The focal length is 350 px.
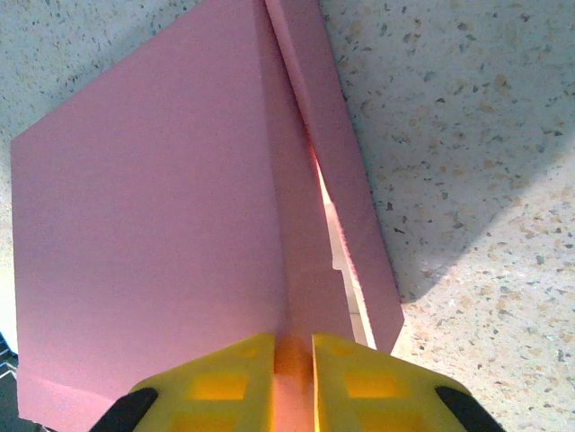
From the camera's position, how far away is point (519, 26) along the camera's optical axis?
0.092 meters

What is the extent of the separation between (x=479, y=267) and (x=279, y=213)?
0.078 m

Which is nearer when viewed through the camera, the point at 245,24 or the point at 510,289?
the point at 245,24

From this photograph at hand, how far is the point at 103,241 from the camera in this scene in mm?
142

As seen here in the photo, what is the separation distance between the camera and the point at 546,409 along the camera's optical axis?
13.1 cm

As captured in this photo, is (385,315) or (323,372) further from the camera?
(385,315)

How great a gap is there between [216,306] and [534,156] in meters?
0.104

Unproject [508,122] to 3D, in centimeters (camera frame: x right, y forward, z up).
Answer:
(6.5, 10.2, 2.8)

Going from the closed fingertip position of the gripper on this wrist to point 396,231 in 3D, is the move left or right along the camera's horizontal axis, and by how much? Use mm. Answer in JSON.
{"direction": "right", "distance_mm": 40}

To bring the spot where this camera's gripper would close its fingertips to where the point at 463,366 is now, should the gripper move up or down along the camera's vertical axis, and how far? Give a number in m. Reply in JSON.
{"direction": "down", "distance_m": 0.025}

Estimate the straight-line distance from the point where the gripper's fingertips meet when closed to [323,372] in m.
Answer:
0.025

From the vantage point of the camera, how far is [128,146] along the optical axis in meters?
0.130

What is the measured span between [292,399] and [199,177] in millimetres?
68

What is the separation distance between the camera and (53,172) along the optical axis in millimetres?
168

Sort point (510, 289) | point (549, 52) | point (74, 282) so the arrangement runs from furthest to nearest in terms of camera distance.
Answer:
point (74, 282) > point (510, 289) > point (549, 52)

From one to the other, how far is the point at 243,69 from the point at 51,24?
164 millimetres

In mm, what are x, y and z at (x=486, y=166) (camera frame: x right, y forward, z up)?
(62, 110, 17)

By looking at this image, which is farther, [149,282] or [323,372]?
[149,282]

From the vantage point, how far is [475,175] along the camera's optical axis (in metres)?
0.112

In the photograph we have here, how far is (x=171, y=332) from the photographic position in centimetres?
11.9

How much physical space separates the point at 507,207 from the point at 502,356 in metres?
0.060

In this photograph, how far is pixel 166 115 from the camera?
4.56 inches

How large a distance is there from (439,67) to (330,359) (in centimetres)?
9.0

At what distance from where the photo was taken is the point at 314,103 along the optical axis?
104 mm

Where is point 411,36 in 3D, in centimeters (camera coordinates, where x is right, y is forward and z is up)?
(3.7, 10.6, 5.6)

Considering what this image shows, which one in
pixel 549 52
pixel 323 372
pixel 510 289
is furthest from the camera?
pixel 510 289

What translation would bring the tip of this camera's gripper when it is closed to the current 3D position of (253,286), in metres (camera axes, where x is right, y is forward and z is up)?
(-0.011, 0.004, 0.016)
